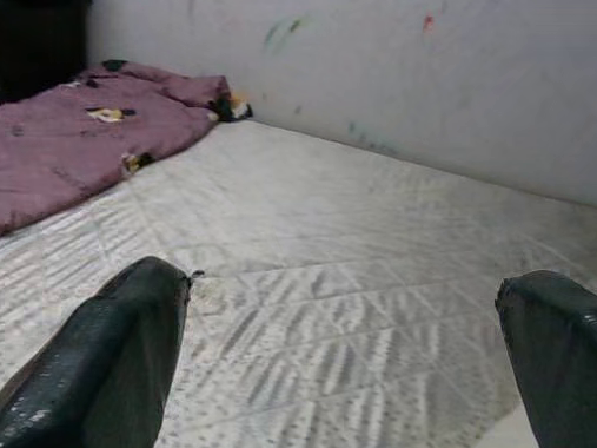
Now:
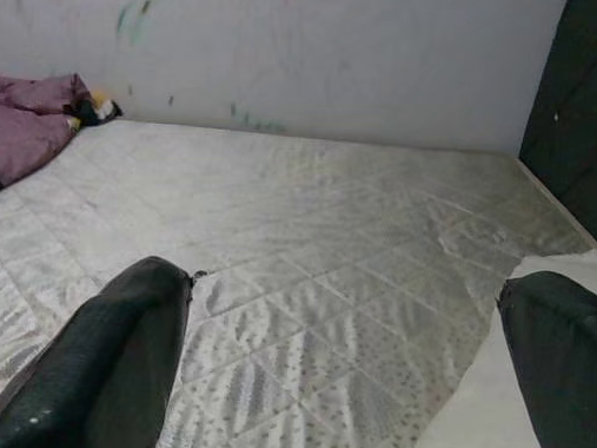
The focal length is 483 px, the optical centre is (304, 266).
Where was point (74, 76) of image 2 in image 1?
[222, 77]
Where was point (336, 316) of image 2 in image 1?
[423, 322]
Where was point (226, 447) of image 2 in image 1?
[316, 402]
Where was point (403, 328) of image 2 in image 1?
[483, 345]
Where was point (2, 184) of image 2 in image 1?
[153, 159]
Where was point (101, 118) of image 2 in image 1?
[235, 117]
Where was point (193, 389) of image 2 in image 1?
[294, 352]
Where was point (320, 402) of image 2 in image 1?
[400, 388]
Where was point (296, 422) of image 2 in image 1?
[376, 398]
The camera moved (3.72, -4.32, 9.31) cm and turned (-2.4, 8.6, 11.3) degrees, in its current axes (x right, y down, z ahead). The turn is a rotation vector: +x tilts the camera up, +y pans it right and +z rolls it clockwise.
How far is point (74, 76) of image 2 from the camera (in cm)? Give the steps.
In image 1: (222, 77)
Lens distortion: small
Without the rotation = (222, 77) rotated by (2.4, -8.6, -11.3) degrees = (103, 73)
Disparity in x = 103 − 74 = 29 px
Pixels from centre = 103 − 304 = -201 px
Depth = (focal length × move right − pixels from centre × move ahead) ÷ disparity = (483 × 3.72 − (-201) × 9.31) ÷ 29 = (1796.76 − (-1871.31)) ÷ 29 = 3668.07 ÷ 29 = 126.5 cm
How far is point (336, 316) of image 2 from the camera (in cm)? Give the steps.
In image 1: (423, 322)
Lens distortion: small
Without the rotation = (423, 322) rotated by (2.4, -8.6, -11.3) degrees = (355, 284)
Disparity in y = 284 − 316 = -32 px
Pixels from centre = 284 − 266 = 18 px
Depth = (focal length × move down − pixels from centre × move ahead) ÷ disparity = (483 × (-4.32) − 18 × 9.31) ÷ (-32) = (-2086.56 − 167.58) ÷ (-32) = -2254.14 ÷ (-32) = 70.4 cm
